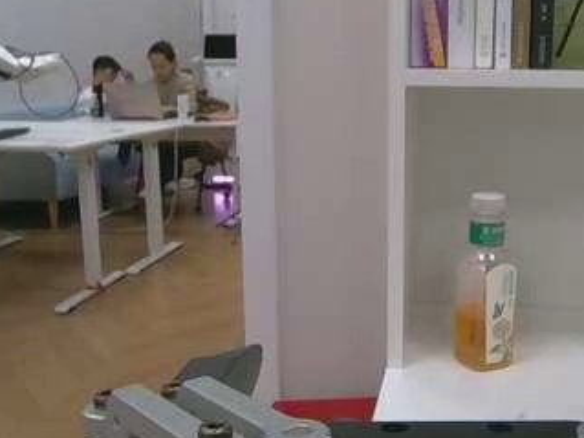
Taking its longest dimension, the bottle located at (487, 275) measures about 20.6cm.
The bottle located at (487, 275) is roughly 6.9cm across.
